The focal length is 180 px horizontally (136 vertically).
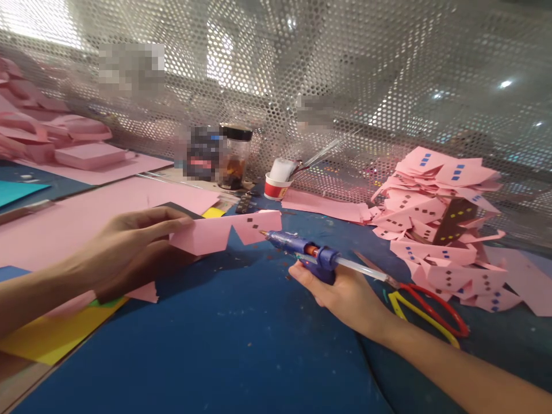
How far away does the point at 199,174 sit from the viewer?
510 millimetres

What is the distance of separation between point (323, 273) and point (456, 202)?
28.5cm

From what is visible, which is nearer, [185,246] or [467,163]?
[185,246]

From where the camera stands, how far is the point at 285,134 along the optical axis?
0.44 m

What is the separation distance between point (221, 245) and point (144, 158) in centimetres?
49.8

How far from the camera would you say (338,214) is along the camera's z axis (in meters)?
0.46

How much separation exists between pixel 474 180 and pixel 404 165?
0.12 metres

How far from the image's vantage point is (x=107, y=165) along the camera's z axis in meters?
0.48

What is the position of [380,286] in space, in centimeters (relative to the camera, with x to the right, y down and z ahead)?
(17.2, 17.4, 28.3)

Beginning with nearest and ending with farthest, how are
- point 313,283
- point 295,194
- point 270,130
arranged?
point 313,283 → point 270,130 → point 295,194

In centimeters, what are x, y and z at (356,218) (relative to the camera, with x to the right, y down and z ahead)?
(21.0, 3.9, 45.1)

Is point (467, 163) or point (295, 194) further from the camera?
point (295, 194)

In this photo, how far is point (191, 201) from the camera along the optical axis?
0.40 metres

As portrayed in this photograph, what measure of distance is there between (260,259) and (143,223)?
170 millimetres

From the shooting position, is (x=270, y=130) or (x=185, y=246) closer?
(x=185, y=246)

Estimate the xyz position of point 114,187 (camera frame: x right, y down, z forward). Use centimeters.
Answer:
(-34.0, -5.4, 41.2)

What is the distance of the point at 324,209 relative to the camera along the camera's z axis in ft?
1.54

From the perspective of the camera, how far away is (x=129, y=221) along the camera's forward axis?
21.7 cm

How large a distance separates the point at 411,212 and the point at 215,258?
393 millimetres

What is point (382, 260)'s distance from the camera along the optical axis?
1.115 ft

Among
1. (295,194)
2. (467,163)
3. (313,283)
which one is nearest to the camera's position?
(313,283)

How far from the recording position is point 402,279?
0.31 meters

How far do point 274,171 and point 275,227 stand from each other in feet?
0.66
